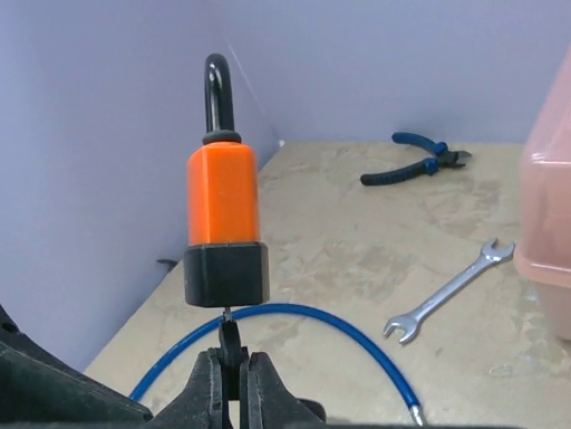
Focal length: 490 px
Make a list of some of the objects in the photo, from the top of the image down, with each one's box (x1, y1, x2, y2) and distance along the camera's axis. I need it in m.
- blue pliers: [360, 132, 472, 187], 0.668 m
- silver wrench: [384, 238, 515, 345], 0.523 m
- blue hose: [129, 303, 424, 425], 0.501 m

